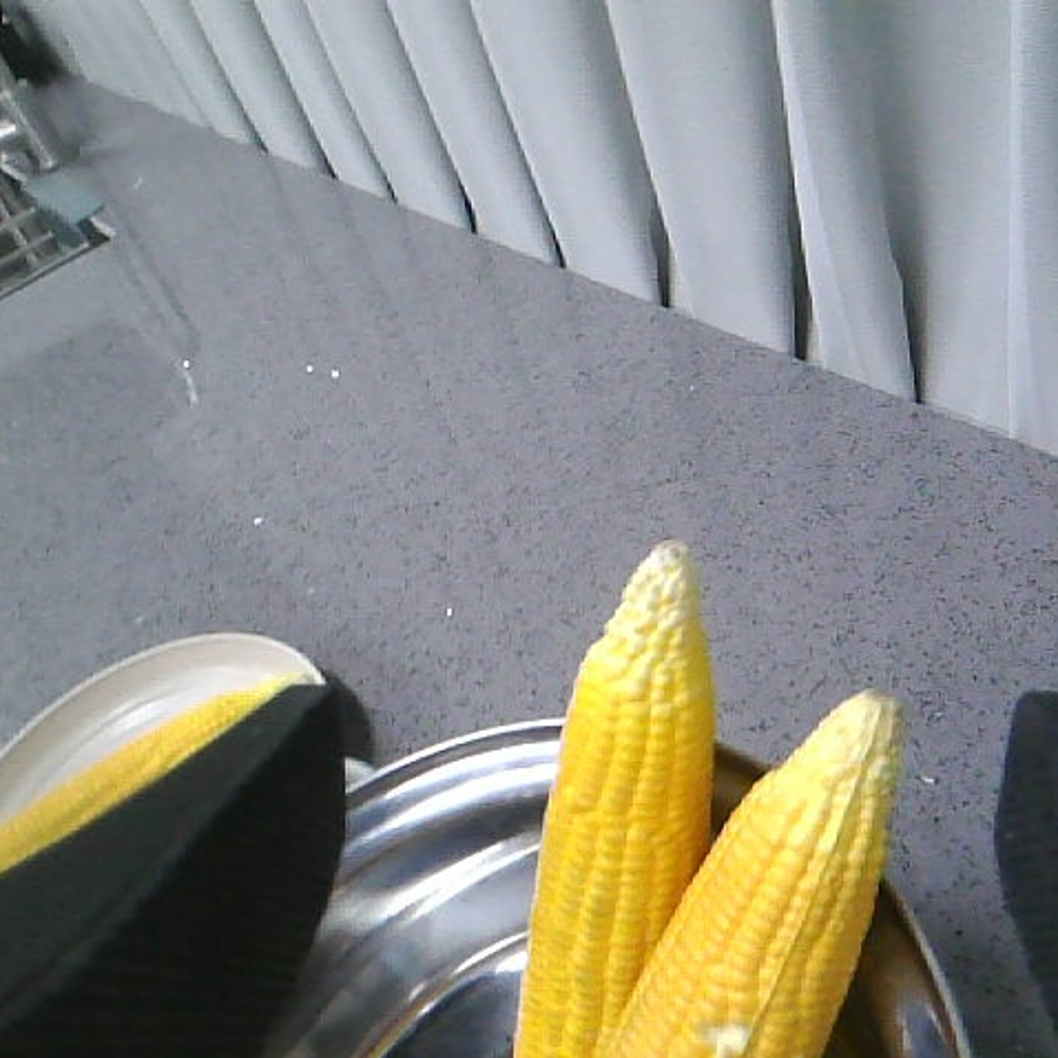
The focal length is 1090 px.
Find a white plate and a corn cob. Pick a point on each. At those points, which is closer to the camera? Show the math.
White plate: pixel (147, 687), depth ≈ 57.5 cm
Corn cob: pixel (629, 802), depth ≈ 28.0 cm
Comparison: 28.0 < 57.5
Answer: corn cob
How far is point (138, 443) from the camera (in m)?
0.791
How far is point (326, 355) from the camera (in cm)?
82.6
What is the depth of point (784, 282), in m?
0.672
